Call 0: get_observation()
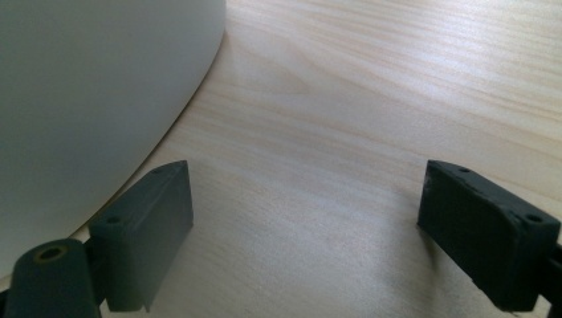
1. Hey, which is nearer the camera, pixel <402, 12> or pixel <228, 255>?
pixel <228, 255>
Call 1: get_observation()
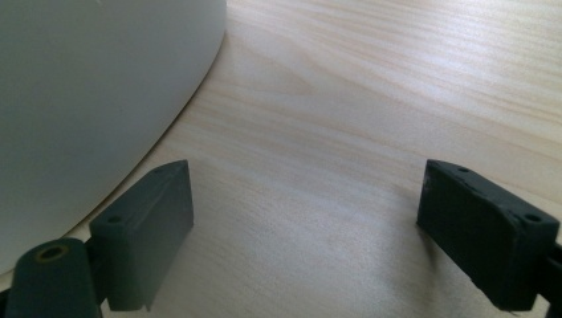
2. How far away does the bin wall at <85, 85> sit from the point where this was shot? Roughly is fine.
~11 cm
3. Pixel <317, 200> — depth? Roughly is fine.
~13 cm
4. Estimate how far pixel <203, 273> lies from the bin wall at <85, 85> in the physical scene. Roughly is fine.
~9 cm
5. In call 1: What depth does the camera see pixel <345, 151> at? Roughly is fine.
~14 cm
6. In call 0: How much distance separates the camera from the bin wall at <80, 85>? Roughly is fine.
~9 cm
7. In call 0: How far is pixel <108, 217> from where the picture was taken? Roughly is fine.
~7 cm
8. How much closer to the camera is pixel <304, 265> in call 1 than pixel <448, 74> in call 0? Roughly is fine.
3 cm
